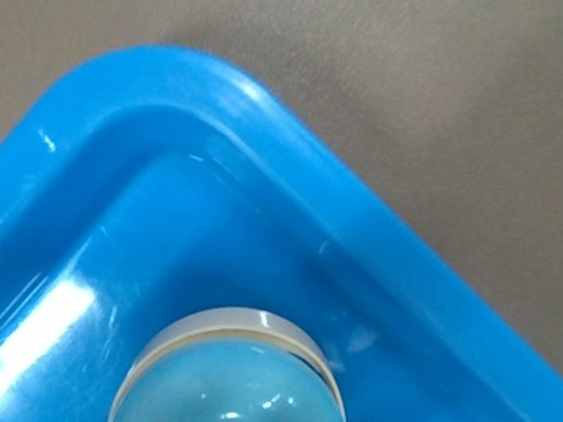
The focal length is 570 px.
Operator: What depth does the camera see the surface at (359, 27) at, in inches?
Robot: around 6.0 inches
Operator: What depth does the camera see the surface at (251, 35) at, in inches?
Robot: around 6.0 inches
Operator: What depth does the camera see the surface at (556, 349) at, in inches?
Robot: around 6.5 inches
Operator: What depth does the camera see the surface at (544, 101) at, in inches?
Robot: around 6.2 inches
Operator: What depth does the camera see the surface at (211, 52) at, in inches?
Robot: around 6.1 inches
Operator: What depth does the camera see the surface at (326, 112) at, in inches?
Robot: around 6.1 inches
